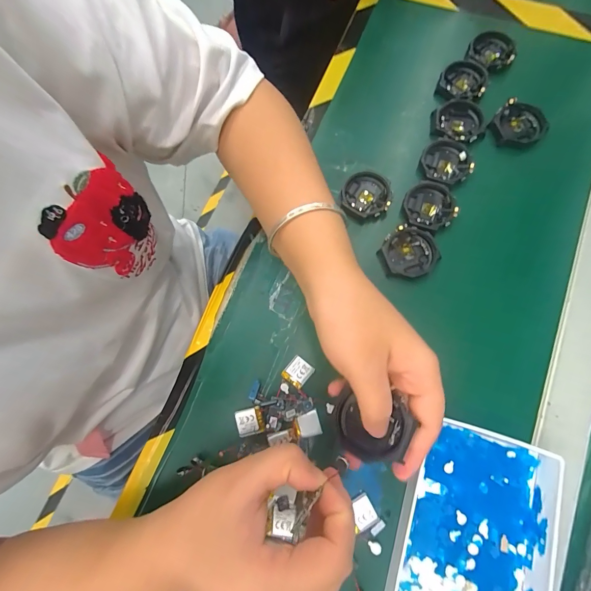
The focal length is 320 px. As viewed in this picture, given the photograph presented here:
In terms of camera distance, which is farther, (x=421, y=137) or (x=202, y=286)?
(x=202, y=286)

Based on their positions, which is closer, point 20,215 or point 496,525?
point 20,215

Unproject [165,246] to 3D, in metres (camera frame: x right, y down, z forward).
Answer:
(-0.137, -0.052, 0.336)

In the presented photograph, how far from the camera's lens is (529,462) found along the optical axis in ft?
0.845

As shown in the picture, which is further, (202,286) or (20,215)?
(202,286)

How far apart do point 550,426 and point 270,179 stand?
1.006ft

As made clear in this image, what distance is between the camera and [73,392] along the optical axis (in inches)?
10.03

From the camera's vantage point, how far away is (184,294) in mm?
400

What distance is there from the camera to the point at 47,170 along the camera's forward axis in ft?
0.613

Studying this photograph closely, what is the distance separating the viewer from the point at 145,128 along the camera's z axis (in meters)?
0.228

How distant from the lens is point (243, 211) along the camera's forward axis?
118.6 centimetres

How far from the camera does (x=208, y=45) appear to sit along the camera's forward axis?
22.7cm

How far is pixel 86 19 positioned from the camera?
17.0 cm

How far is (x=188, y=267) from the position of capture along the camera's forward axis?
0.426 meters

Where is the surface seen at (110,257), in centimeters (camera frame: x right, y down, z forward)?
(-14.0, -2.9, 24.2)

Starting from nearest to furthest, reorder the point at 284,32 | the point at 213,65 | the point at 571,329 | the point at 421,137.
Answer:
the point at 213,65, the point at 571,329, the point at 421,137, the point at 284,32

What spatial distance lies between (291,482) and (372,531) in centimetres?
12.8

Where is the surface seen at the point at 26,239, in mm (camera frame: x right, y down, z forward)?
(-164, -34, 194)

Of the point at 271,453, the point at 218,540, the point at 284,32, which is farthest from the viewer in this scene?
the point at 284,32

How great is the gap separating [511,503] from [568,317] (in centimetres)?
16.9

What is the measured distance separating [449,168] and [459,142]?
29 millimetres

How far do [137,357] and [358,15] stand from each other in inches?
19.17
